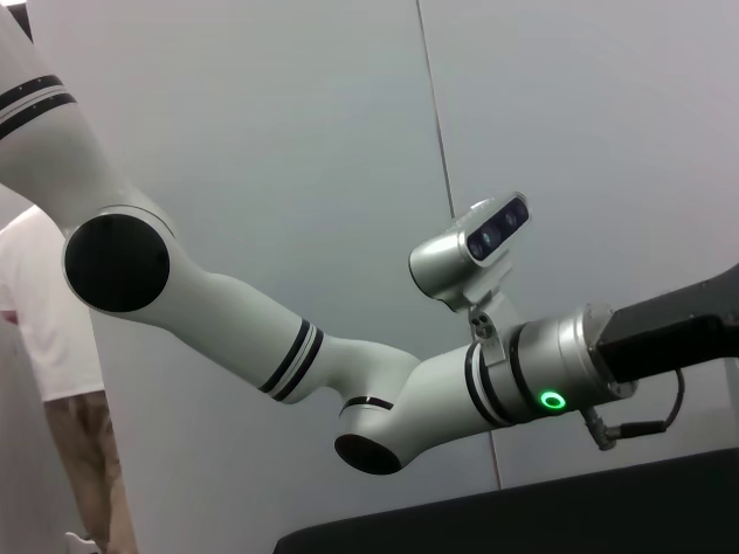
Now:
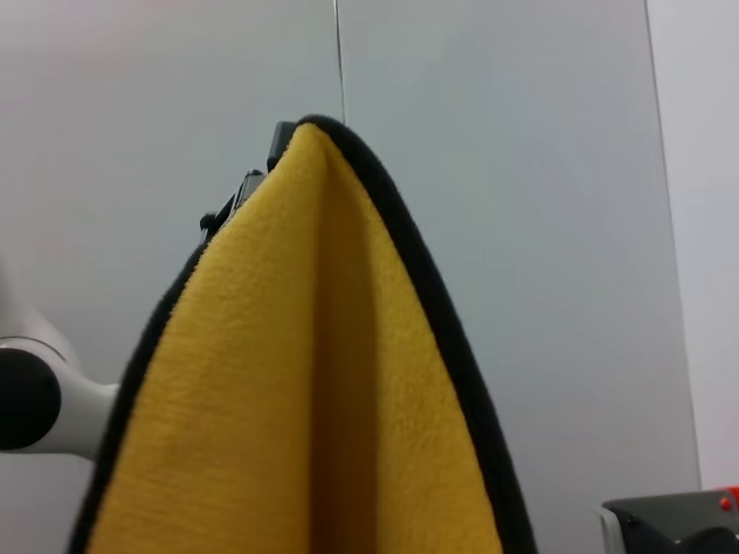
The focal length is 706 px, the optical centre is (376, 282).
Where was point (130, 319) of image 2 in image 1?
[226, 184]
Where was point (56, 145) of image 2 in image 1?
[125, 16]
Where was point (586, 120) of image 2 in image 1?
out of view
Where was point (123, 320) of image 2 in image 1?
[220, 185]
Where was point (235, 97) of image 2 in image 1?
out of view
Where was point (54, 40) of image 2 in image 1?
out of view
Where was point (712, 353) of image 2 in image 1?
out of view
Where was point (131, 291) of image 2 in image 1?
[222, 156]
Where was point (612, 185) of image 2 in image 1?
out of view
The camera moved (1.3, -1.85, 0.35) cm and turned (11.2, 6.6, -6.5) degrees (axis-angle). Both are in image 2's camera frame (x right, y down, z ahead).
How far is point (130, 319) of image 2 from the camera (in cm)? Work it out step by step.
Match in image 1: (226, 184)
Lens distortion: small
Without the rotation = (226, 184) rotated by (-11.2, -6.6, 6.5) degrees = (145, 300)
Disparity in y = 300 - 319 = -19 px
Pixels from centre = 300 - 282 = 18 px
Depth = (focal length * move down - pixels from centre * move ahead) / disparity = (706 * (-1.85) - 18 * 0.35) / (-19) = (-1306.1 - 6.3) / (-19) = -1312.4 / (-19) = 69.1 cm
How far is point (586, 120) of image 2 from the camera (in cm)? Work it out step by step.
Match in image 1: out of view, so can't triangulate
Estimated depth ≈ 81.9 cm
